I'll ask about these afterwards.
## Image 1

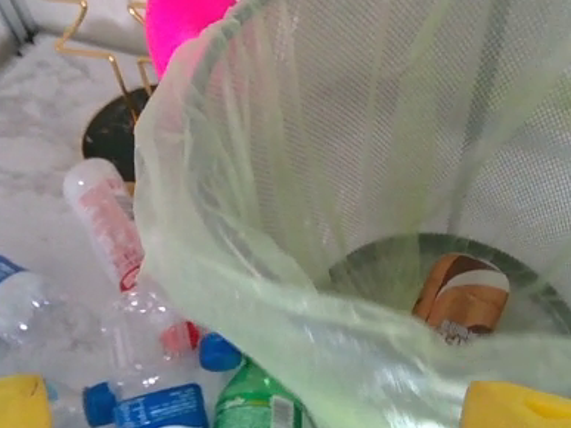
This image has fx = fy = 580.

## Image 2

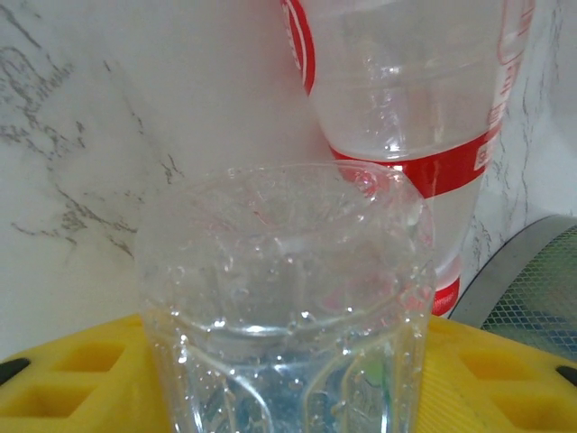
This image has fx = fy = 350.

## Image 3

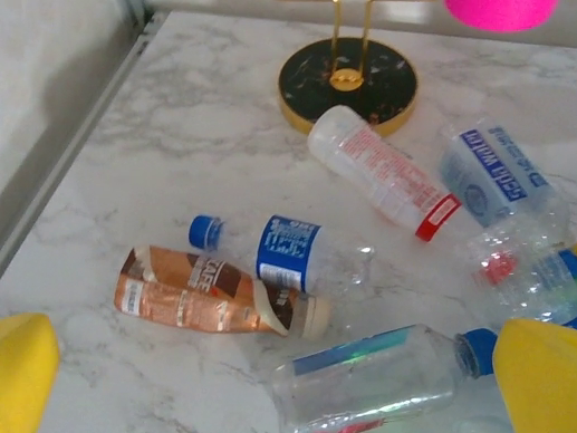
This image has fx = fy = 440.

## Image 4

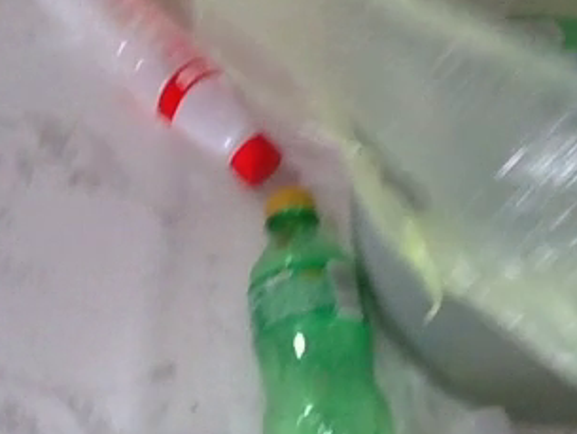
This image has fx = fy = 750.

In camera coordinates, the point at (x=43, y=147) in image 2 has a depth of 7.9 centimeters.
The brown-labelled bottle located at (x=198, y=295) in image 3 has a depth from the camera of 32.2 centimeters.
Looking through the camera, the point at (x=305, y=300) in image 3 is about 33.9 centimeters away.
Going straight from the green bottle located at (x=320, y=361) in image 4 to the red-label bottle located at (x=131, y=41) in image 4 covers 23.1 centimeters.
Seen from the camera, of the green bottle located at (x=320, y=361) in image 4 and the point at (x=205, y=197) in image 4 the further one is the point at (x=205, y=197) in image 4.
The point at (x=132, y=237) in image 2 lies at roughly 9.4 centimeters from the camera.
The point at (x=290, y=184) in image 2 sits 10.7 centimeters from the camera.
